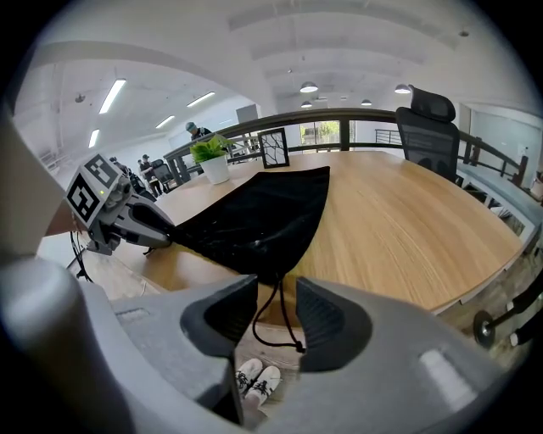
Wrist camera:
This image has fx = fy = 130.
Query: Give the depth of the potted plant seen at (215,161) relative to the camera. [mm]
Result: about 417 mm
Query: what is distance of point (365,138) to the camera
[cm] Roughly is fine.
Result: about 476 cm
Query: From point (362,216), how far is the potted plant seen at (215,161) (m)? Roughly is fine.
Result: about 0.47 m
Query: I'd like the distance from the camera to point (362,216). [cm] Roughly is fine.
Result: about 17 cm
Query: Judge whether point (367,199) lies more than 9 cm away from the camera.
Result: yes
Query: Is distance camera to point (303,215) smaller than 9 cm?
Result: no
